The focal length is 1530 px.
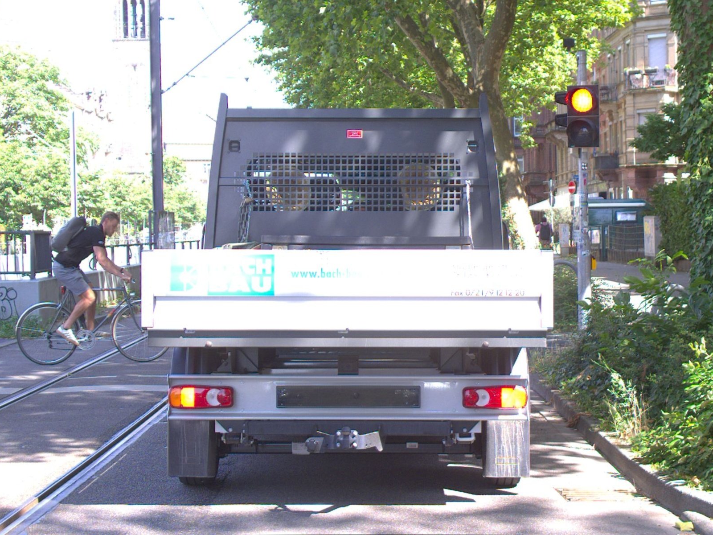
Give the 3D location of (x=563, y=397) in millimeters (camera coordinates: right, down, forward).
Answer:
(1762, 1100, 13012)

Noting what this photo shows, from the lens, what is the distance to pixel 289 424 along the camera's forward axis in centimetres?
806

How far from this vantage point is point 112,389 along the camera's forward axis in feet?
47.4

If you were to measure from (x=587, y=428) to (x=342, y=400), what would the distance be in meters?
3.71

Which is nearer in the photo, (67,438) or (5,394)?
(67,438)

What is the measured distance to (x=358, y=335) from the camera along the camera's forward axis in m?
7.68

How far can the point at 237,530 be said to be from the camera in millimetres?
7773

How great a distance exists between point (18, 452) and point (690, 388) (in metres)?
4.62

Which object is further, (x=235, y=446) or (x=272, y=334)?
(x=235, y=446)

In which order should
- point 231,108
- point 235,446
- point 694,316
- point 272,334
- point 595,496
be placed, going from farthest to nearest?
point 694,316 → point 231,108 → point 595,496 → point 235,446 → point 272,334

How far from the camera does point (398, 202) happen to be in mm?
10060

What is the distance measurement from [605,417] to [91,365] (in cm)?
781

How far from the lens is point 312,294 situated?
25.3ft

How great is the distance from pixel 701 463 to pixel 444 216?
246 cm

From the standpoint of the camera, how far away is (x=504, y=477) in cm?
851

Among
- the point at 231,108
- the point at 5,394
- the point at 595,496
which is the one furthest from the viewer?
the point at 5,394

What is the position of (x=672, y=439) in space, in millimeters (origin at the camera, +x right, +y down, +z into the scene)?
(1920, 1040, 9256)

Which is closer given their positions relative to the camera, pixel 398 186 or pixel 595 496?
pixel 595 496

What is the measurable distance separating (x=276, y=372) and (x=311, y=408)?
1091 mm

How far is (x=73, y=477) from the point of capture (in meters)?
9.42

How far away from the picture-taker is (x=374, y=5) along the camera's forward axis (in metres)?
28.3

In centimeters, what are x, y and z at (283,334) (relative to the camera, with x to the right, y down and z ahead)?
(-37, 34, 768)

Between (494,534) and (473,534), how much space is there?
11 cm
